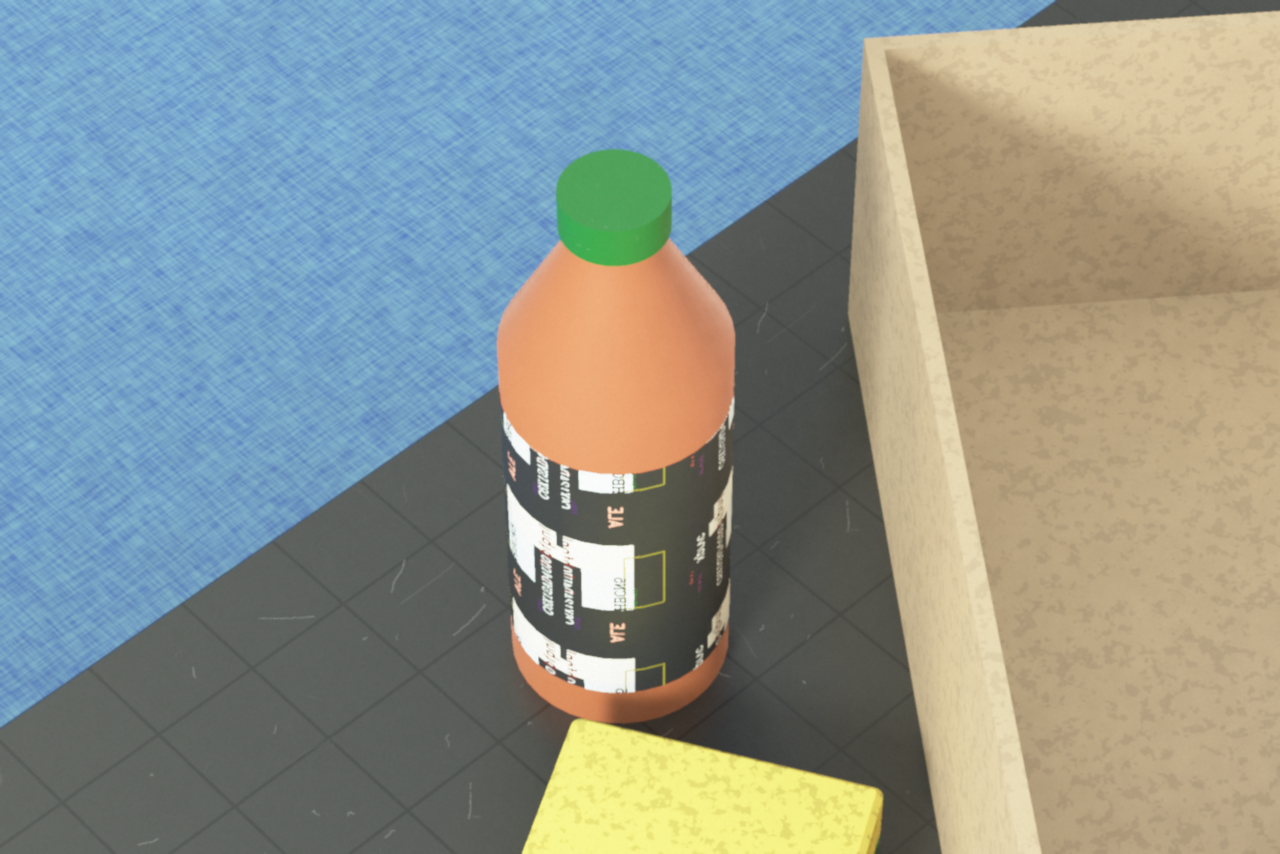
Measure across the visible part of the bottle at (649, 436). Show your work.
Physical size ≈ 6.3 cm
Opposite edges: (501, 436), (732, 436)
Size in the image = 732 - 501 = 231 px
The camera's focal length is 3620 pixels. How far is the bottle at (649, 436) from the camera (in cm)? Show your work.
Distance from the camera = focal length * physical size / size in the image = 3620 * 6.3 / 231 = 98.7 cm
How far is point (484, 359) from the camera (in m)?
2.04
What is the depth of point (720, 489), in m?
1.00
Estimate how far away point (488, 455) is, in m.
1.12
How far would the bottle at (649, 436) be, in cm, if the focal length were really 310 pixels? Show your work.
Distance from the camera = focal length * physical size / size in the image = 310 * 6.3 / 231 = 8.5 cm
